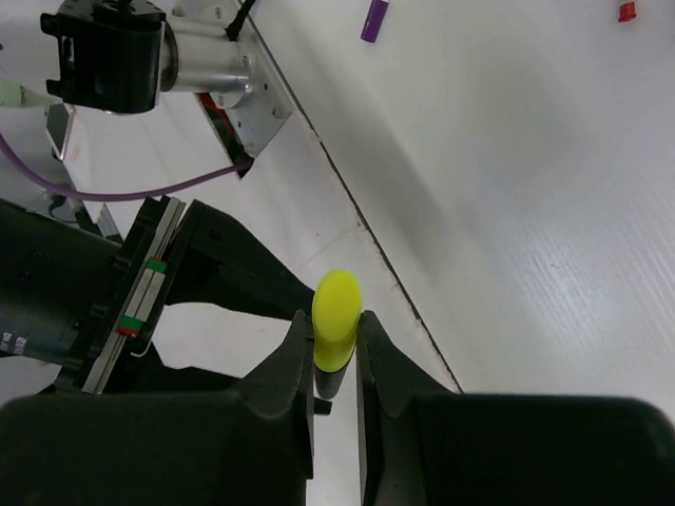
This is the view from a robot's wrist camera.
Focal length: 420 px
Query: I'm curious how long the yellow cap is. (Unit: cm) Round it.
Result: The true length of the yellow cap, not its pixel size, is 3 centimetres.
